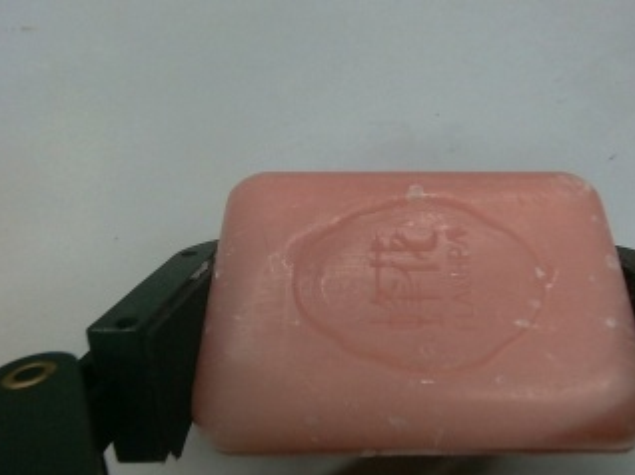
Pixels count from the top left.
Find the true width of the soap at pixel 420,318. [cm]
4.5 cm
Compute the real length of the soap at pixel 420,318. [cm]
6.8 cm
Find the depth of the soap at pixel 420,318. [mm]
66 mm
